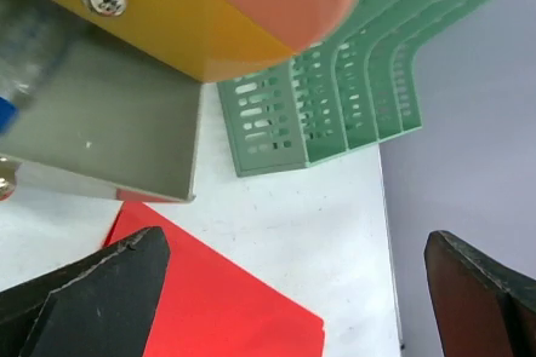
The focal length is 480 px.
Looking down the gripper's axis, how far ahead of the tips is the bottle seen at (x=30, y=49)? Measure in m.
roughly 0.193 meters
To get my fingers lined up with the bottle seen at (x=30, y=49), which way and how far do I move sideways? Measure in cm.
18.7 centimeters left
